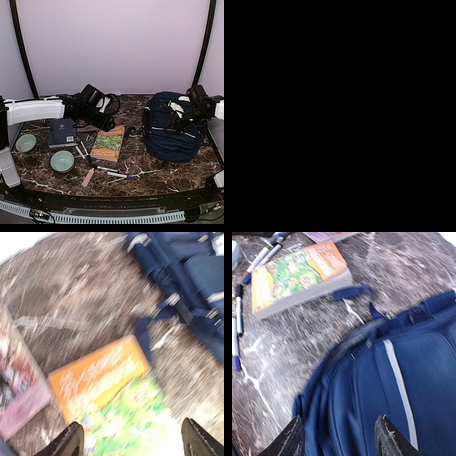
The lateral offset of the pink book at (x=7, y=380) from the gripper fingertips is 19 cm left.
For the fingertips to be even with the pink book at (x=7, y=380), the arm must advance 9 cm.
